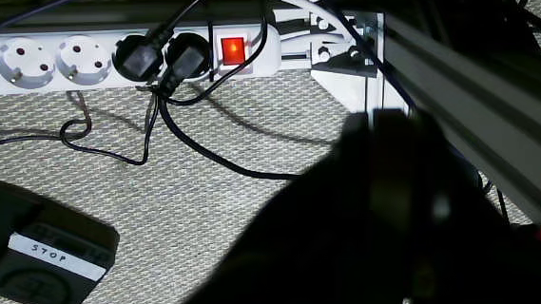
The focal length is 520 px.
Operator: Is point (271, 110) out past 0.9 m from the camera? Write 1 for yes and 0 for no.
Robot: 0
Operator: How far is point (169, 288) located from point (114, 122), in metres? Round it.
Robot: Approx. 0.22 m.
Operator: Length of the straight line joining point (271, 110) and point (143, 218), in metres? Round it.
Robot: Approx. 0.20 m.
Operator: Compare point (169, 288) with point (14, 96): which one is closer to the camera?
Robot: Point (14, 96).
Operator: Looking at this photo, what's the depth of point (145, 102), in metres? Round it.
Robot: Approx. 0.59 m.
